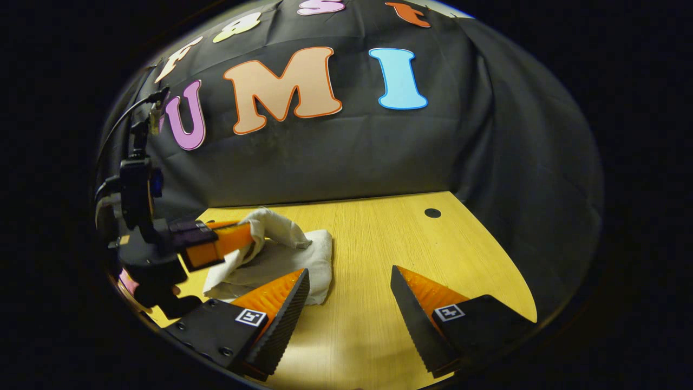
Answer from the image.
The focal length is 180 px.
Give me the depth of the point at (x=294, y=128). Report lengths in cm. 47.3 cm.
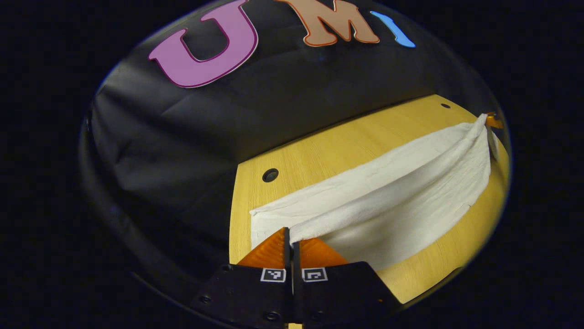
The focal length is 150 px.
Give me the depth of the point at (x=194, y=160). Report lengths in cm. 44.4 cm.
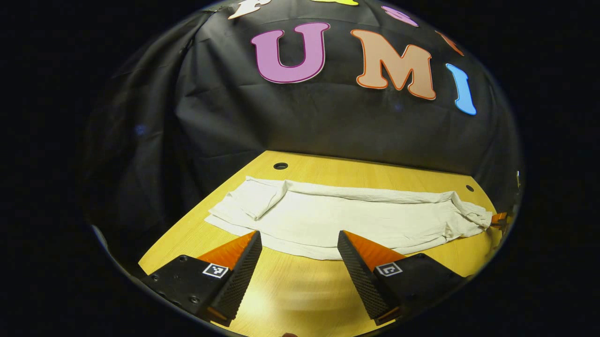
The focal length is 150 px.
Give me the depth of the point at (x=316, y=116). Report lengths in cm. 51.8 cm.
